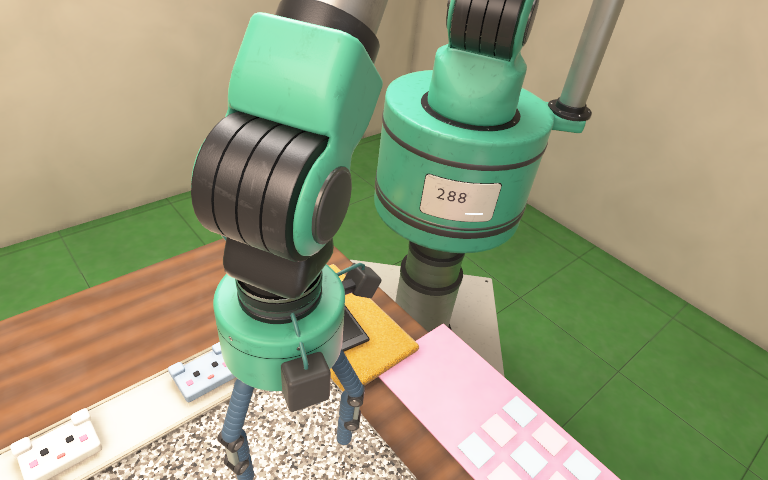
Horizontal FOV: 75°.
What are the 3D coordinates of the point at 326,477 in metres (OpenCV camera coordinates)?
(-0.077, 0.320, 0.673)

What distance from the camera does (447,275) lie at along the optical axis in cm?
122.4

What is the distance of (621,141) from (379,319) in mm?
1663

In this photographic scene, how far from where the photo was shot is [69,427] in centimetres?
66.4

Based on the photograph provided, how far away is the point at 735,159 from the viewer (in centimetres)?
182.8

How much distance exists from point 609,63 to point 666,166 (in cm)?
48.0

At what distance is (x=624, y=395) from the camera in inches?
68.56

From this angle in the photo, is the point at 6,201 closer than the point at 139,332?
No

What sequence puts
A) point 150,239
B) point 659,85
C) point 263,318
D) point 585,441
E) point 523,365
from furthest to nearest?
point 150,239 → point 659,85 → point 523,365 → point 585,441 → point 263,318

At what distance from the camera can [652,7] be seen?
1.860m

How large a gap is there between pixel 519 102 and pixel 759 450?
1.479m

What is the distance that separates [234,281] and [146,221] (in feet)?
6.656

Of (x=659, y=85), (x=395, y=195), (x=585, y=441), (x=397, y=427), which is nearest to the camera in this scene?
(x=397, y=427)

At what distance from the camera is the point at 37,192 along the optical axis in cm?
195.3

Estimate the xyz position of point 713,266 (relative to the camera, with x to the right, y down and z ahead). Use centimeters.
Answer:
(133.0, 10.7, 201.9)

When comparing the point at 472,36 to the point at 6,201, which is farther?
the point at 6,201

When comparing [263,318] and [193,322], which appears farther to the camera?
[193,322]

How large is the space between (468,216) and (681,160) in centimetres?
144.0

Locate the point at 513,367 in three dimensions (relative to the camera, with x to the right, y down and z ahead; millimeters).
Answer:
(462, 455, 1785)

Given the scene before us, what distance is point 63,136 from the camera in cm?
190.5

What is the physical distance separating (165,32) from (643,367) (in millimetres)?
2214

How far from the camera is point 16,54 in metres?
1.673

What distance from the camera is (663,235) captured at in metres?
2.131
